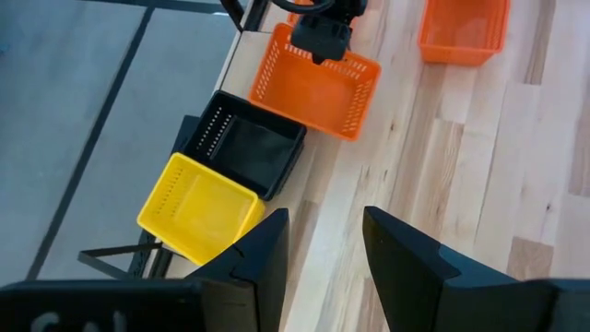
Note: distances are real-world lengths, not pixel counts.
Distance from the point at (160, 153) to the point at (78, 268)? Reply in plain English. Best guess: 2.4 feet.
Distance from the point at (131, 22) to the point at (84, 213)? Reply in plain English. Best guess: 4.1 feet.
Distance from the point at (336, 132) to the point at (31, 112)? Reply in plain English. Best guess: 7.8 feet.
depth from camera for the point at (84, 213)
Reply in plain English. Roughly 5.4 feet.
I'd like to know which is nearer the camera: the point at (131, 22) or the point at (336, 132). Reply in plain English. The point at (336, 132), it seems.
